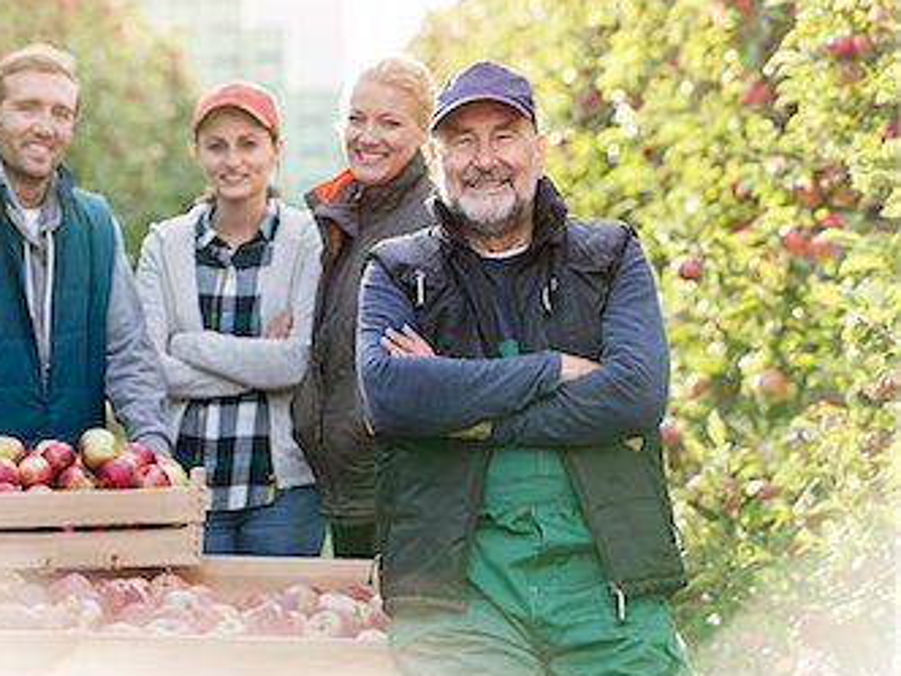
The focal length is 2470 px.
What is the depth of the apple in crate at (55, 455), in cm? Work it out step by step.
Edge pixels: (45, 440), (69, 467)
Physical size ~ 8.1 cm
Apparent size = sqrt((69 - 45)**2 + (467 - 440)**2) = 36 px
Depth = focal length * physical size / apparent size = 2470 * 8.1 / 36 = 555.8 cm
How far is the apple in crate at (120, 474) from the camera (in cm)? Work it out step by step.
Edge pixels: (94, 472), (139, 472)
Physical size ~ 10.0 cm
Apparent size = 139 - 94 = 45 px
Depth = focal length * physical size / apparent size = 2470 * 10.0 / 45 = 548.9 cm
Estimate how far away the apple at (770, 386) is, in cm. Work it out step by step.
Edge pixels: (753, 384), (790, 384)
Physical size ~ 10.4 cm
Apparent size = 790 - 753 = 37 px
Depth = focal length * physical size / apparent size = 2470 * 10.4 / 37 = 694.3 cm
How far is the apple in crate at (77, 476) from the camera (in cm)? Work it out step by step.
Edge pixels: (55, 480), (94, 481)
Physical size ~ 8.7 cm
Apparent size = sqrt((94 - 55)**2 + (481 - 480)**2) = 39 px
Depth = focal length * physical size / apparent size = 2470 * 8.7 / 39 = 551.0 cm
